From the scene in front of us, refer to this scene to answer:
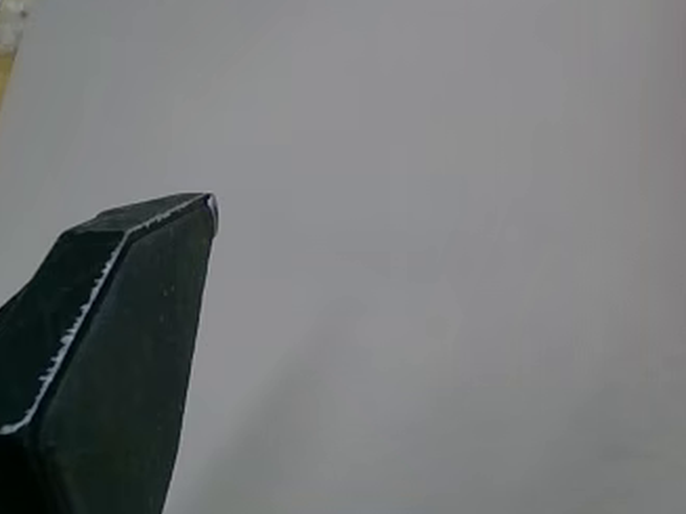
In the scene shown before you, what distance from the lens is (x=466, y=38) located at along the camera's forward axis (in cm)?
23.4

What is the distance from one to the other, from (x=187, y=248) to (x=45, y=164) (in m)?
0.127

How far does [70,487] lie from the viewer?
2.51 inches

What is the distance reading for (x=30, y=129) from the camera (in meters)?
0.211

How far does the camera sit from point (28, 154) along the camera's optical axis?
20.9 cm

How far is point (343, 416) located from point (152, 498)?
0.371 feet

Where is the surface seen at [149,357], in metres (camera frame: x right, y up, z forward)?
(-0.018, -0.009, 0.082)

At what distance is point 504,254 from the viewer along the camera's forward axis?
0.693 feet

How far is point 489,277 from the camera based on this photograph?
0.208 meters

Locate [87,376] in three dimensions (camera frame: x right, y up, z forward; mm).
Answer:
(-20, -9, 67)

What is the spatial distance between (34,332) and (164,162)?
150mm

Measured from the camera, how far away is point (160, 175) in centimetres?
21.2

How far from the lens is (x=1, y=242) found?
0.201 metres

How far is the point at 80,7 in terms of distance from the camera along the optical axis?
0.735 ft

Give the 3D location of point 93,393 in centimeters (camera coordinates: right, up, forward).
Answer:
(-1.9, -1.1, 6.8)
